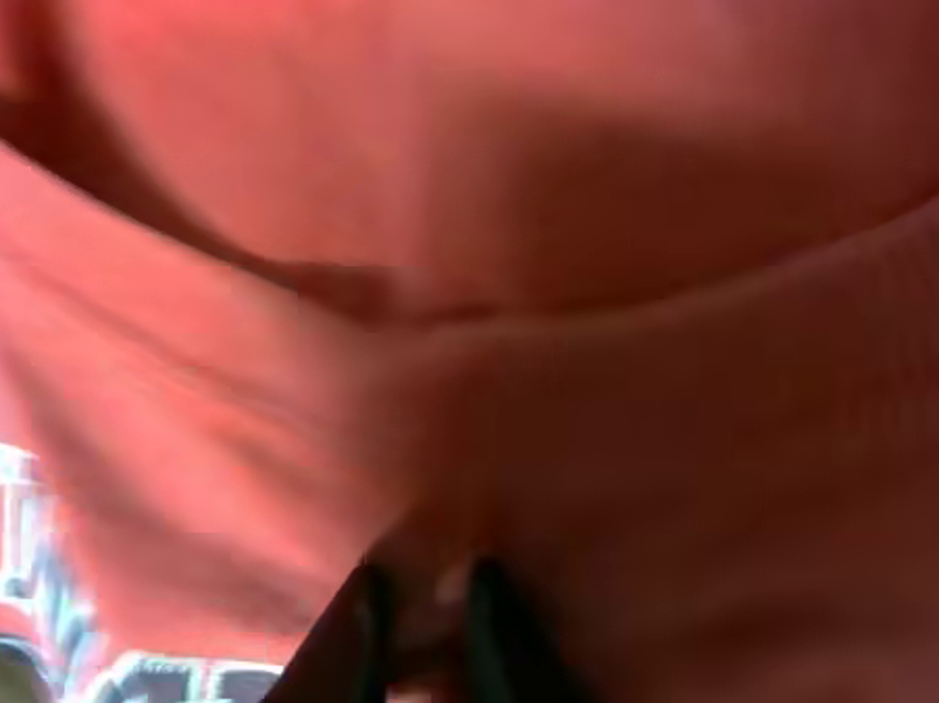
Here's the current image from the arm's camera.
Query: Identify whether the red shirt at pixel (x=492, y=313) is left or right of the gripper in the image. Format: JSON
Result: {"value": "right"}
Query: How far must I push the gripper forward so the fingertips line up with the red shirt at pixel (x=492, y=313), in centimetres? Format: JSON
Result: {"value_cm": 3.7}
